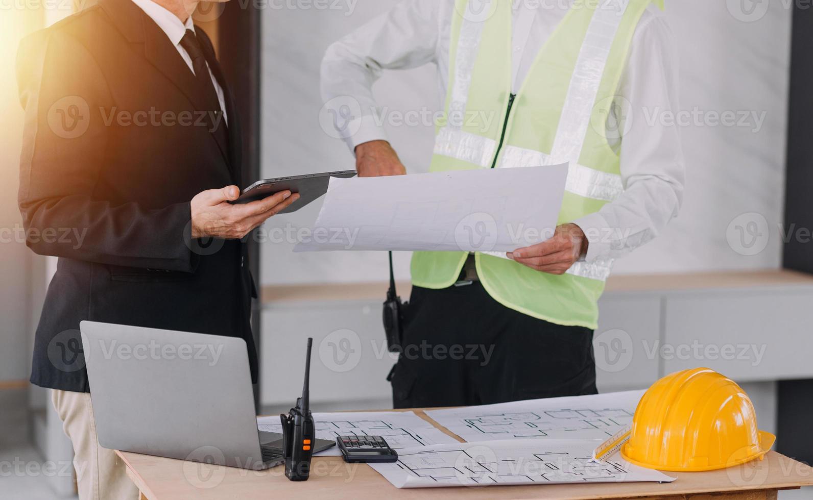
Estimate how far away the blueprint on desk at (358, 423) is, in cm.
506.1
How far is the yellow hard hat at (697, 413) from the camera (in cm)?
482.7
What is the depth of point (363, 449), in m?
4.861
